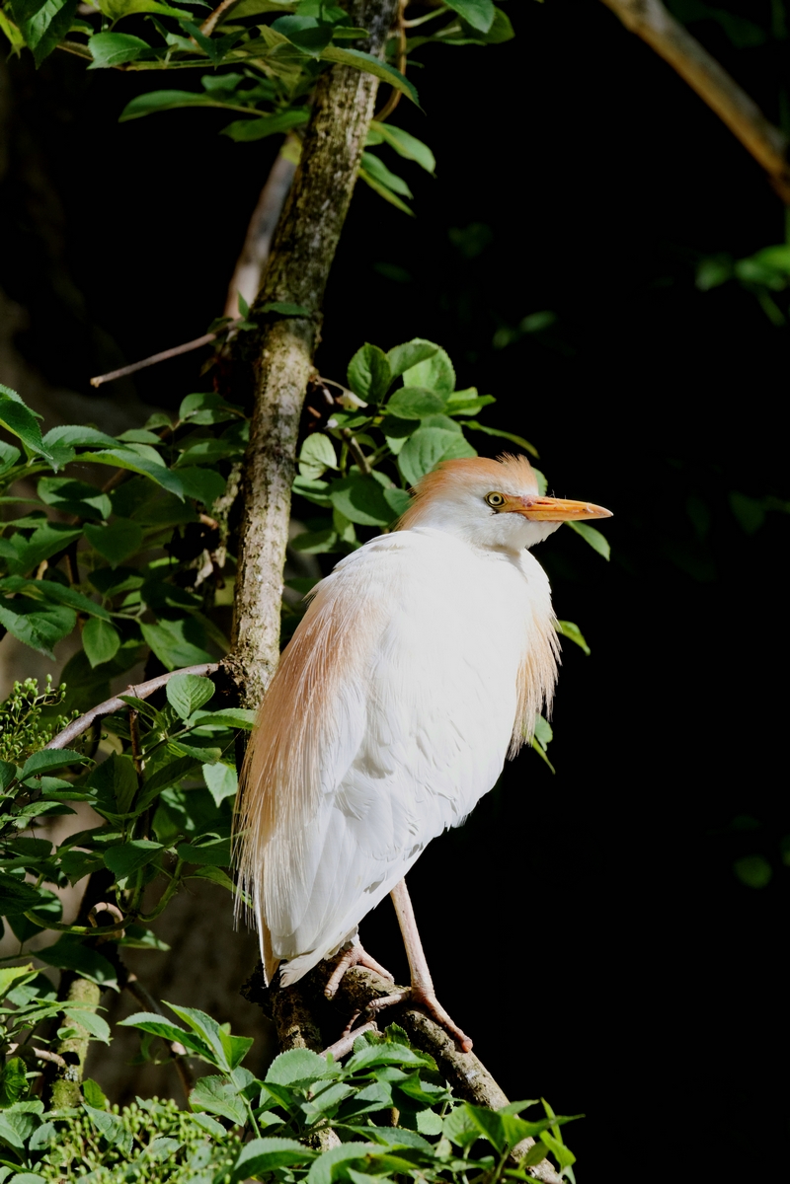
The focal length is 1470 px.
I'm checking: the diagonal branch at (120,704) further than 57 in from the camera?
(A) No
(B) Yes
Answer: A
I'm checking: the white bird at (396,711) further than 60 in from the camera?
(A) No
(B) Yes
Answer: A
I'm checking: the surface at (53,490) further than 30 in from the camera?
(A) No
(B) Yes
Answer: B
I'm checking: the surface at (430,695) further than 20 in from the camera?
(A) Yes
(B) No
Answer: A
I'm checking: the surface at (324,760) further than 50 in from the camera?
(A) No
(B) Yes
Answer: A
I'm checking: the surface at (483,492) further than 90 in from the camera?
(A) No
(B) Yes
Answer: A
